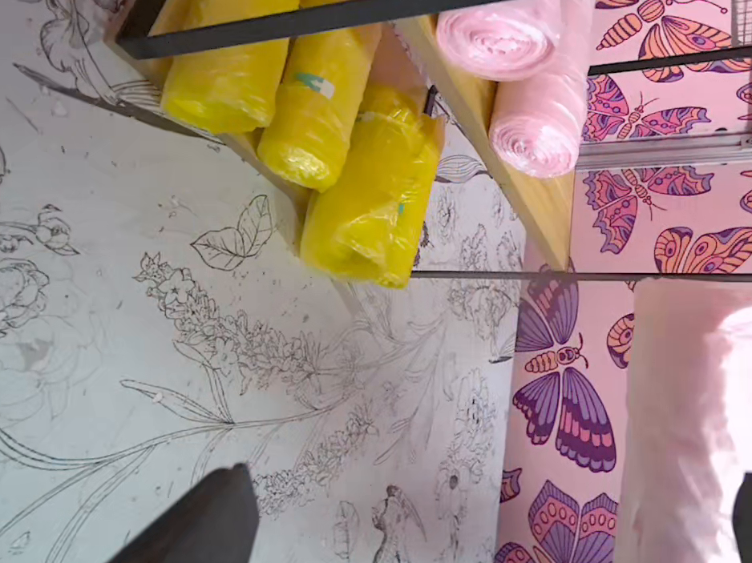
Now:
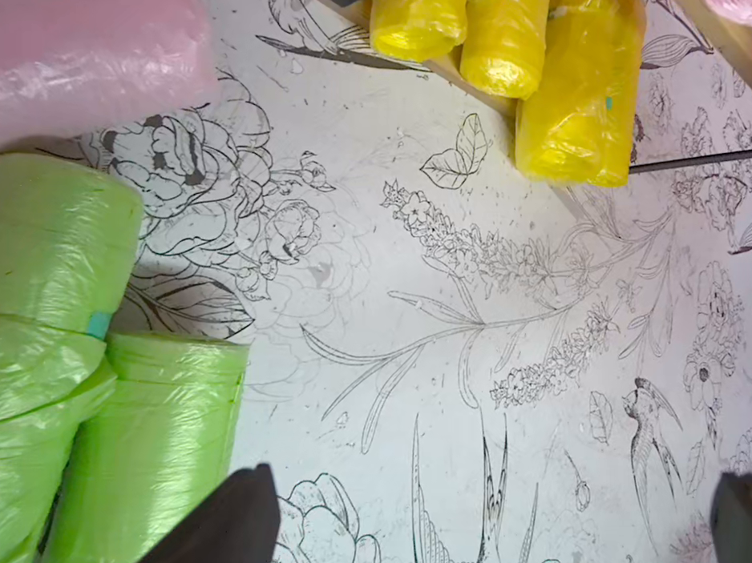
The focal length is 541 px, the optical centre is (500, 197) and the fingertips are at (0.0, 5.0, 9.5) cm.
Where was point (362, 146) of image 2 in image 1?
[125, 210]
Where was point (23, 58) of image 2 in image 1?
out of view
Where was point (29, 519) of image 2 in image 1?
out of view
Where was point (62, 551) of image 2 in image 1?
out of view
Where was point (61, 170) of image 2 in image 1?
out of view
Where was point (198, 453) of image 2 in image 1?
out of view
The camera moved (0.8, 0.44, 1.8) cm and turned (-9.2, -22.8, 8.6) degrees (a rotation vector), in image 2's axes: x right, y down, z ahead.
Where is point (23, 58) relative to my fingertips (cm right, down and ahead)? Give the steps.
In image 1: out of view, so can't triangulate
Depth ≈ 17.7 cm
Right of the camera ≈ -15.6 cm
Down from the camera ≈ -4.3 cm
From the fingertips = (right, down, depth) - fingertips = (-15.6, -4.3, 17.7) - (0.0, 5.0, 9.5) = (-15.6, -9.3, 8.2) cm
Would closing now pinch that exact spot? no
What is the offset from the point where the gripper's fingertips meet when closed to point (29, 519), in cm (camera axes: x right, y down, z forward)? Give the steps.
In image 1: out of view, so can't triangulate
Depth ≈ 16.9 cm
Right of the camera ≈ -14.7 cm
Down from the camera ≈ 9.5 cm
From the fingertips = (right, down, depth) - fingertips = (-14.7, 9.5, 16.9) - (0.0, 5.0, 9.5) = (-14.7, 4.5, 7.4) cm
Would closing now pinch that exact spot? no
